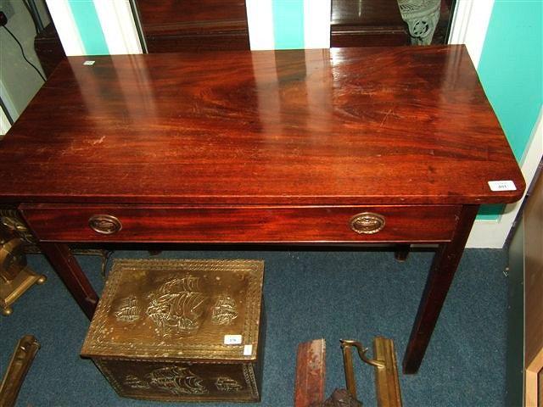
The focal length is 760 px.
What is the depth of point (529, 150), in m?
2.012
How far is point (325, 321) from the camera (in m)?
2.144
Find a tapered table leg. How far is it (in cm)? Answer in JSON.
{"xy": [437, 290], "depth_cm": 169.6}
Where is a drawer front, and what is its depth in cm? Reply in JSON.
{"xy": [241, 225], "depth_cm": 159.3}
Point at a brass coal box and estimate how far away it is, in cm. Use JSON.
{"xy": [180, 331], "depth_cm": 180.9}
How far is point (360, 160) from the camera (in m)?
1.551
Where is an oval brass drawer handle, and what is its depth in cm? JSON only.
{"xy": [367, 223], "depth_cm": 155.7}
